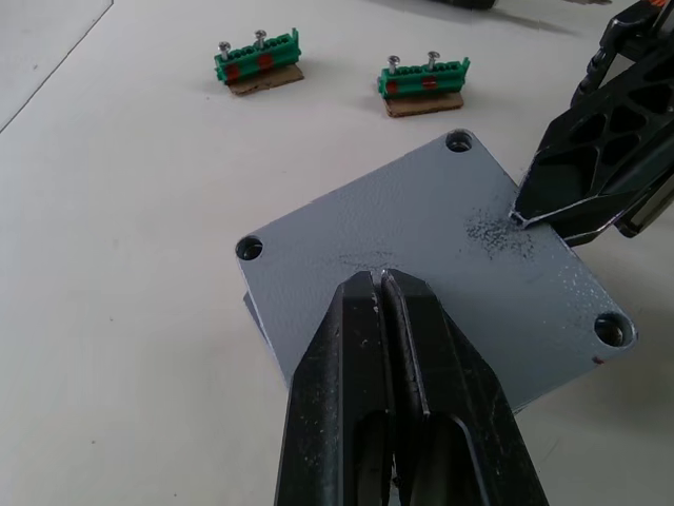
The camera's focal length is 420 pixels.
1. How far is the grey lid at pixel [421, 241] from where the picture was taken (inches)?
4in
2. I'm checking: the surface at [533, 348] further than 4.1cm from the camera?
Yes
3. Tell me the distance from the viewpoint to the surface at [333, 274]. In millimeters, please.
109mm
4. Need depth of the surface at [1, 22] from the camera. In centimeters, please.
25cm
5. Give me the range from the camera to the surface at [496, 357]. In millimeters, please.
95mm
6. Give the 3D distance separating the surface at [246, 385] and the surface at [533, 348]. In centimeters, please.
10cm
